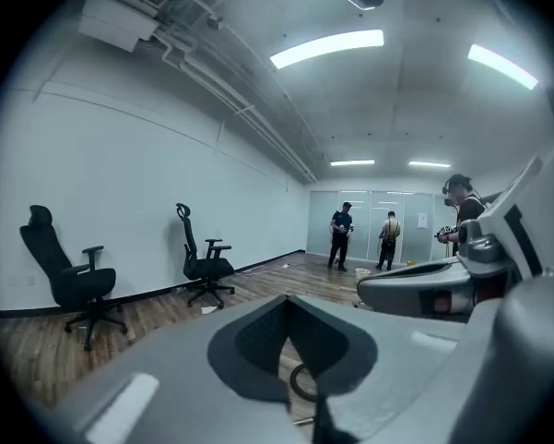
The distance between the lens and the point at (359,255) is 13.8 ft.
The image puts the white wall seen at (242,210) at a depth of 8.8 ft.
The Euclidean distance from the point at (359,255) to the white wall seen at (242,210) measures 13.2 ft.
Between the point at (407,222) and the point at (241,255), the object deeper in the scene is the point at (407,222).
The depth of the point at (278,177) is 12.1 ft.
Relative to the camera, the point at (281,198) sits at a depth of 12.7 ft.
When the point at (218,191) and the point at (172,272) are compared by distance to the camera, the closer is the point at (172,272).
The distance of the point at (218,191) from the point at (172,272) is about 4.6 ft.
